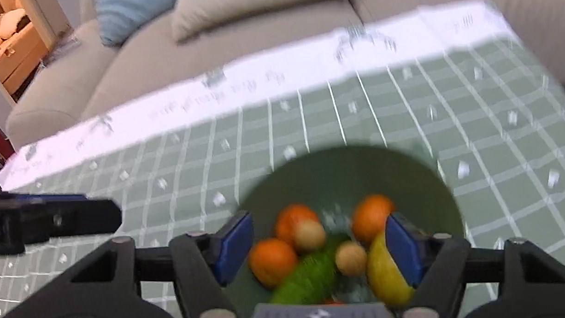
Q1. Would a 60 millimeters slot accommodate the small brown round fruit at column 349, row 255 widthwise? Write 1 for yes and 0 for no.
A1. 1

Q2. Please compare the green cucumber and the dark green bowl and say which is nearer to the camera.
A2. green cucumber

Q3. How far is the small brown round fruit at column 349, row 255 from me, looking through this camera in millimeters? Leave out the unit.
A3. 263

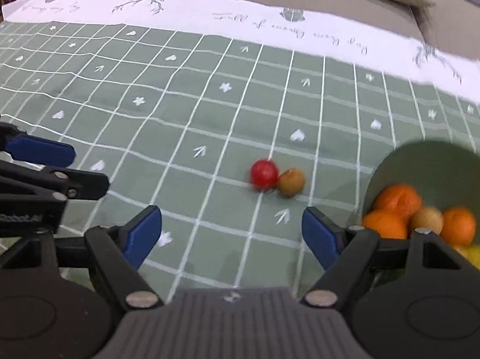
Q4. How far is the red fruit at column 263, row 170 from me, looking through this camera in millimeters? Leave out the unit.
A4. 276

